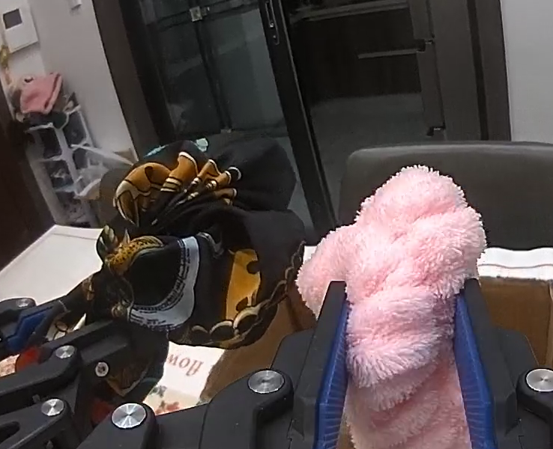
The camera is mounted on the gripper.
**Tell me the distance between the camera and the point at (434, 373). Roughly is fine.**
103 millimetres.

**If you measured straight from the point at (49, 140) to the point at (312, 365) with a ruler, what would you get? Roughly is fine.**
2214 millimetres.

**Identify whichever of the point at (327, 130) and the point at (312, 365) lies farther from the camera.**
The point at (327, 130).

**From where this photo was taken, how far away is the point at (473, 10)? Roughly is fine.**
1078 millimetres.

